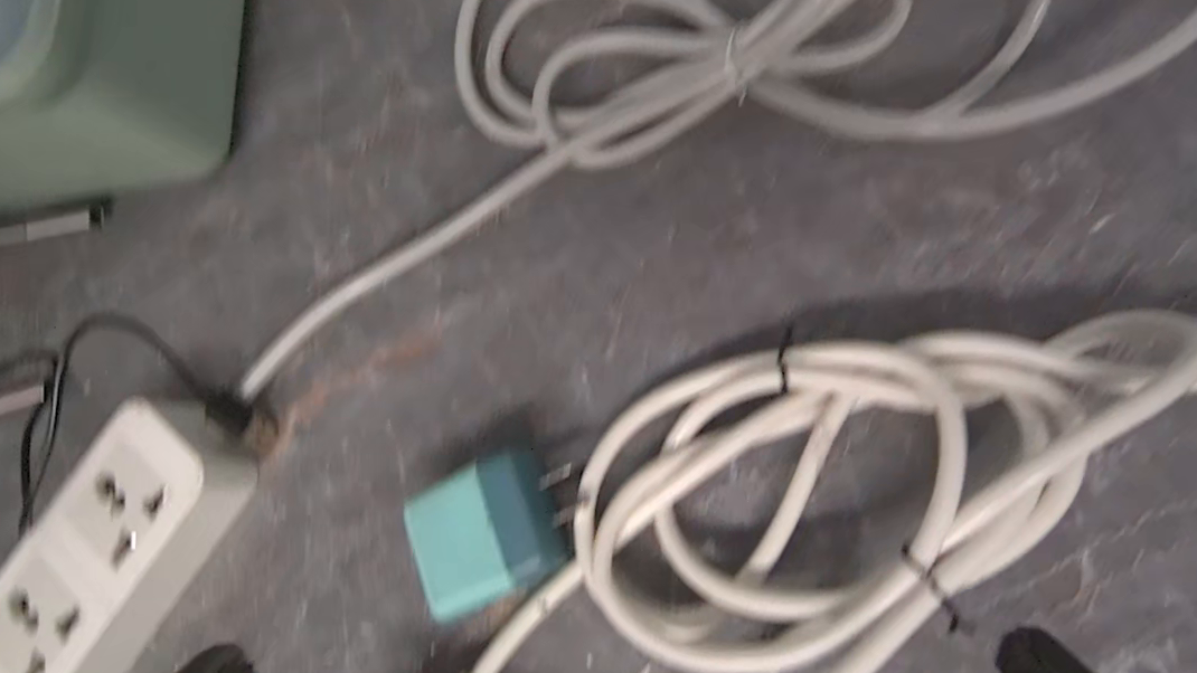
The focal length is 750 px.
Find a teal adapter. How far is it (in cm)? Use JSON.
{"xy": [486, 538], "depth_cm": 25.6}
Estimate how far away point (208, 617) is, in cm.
29.8
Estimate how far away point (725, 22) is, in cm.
29.9
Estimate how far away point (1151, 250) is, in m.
0.262
